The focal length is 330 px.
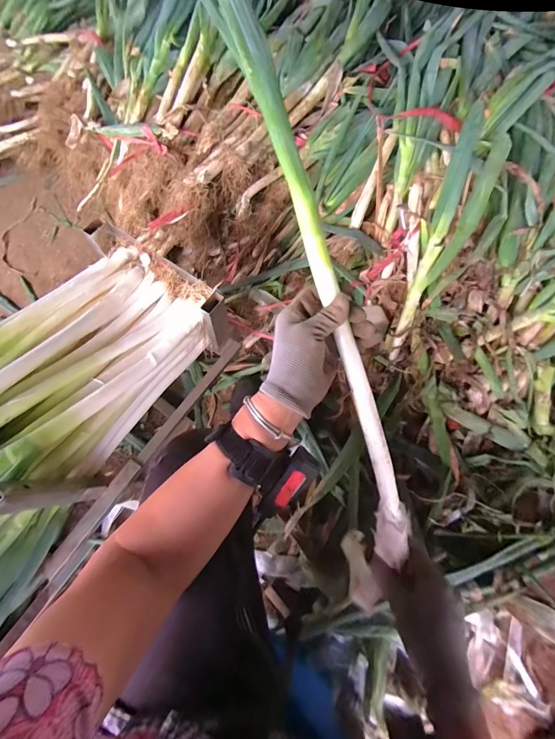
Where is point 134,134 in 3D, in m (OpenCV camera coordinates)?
(-0.378, -0.630, 0.795)

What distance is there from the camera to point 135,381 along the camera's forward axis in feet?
1.70

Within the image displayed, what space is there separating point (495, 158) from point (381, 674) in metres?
0.95

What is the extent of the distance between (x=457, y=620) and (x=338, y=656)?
0.38m

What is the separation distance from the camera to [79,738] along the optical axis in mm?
210

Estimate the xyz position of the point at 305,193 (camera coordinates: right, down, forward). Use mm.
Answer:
(28, -182, 310)

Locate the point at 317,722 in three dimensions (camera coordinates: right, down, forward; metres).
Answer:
(0.046, 0.391, 0.436)

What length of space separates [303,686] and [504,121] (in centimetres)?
104.2

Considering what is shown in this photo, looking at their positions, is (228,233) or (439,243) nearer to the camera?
(439,243)

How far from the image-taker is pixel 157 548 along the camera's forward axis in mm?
292

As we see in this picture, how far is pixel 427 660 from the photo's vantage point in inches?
13.38

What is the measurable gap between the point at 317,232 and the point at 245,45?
0.19 m

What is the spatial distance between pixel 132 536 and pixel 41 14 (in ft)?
5.57

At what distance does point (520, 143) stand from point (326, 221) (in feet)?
1.52

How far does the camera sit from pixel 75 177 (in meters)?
0.95

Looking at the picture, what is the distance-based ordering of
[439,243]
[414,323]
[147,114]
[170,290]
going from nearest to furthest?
[170,290] → [439,243] → [414,323] → [147,114]

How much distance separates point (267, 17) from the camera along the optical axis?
80.4 centimetres

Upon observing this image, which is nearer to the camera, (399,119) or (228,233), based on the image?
(399,119)

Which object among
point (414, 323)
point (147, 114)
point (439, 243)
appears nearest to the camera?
point (439, 243)

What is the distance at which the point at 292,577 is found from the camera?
2.345ft

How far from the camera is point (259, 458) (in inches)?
12.25

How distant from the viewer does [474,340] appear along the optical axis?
681mm

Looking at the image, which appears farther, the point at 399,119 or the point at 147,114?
the point at 147,114
